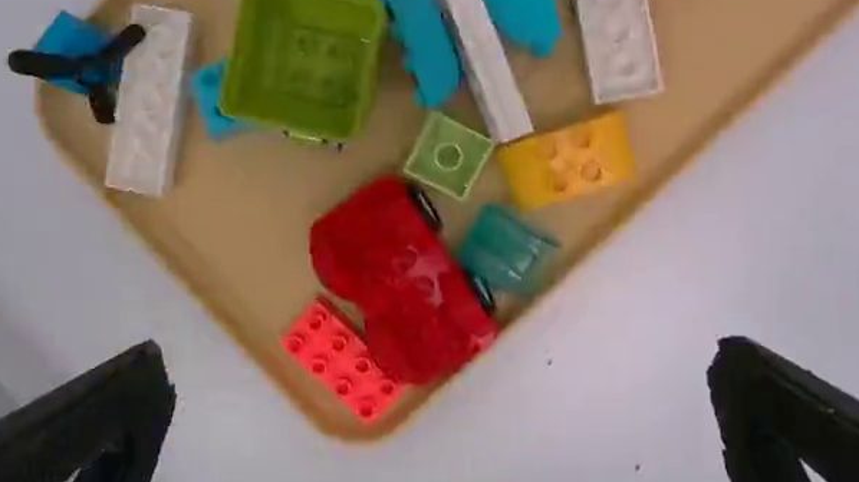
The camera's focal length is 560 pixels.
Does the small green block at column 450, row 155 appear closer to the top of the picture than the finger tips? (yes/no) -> Yes.
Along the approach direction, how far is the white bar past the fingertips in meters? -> 0.171 m.
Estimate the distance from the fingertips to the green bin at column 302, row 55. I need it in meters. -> 0.207 m.
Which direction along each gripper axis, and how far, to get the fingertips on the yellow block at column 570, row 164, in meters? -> 0.060 m right, 0.040 m down, 0.164 m forward.
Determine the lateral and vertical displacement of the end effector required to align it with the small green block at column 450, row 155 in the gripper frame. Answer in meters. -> 0.004 m right, 0.039 m down.
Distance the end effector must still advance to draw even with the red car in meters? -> 0.143 m.
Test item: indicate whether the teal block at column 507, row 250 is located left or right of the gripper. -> Right.
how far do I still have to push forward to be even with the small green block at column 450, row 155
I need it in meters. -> 0.169 m.
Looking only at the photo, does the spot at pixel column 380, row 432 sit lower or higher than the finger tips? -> Lower.
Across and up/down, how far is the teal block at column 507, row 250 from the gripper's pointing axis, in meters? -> 0.032 m right, 0.082 m down.
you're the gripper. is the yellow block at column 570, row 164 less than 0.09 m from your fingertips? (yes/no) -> No.
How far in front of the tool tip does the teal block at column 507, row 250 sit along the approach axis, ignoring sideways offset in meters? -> 0.155 m.
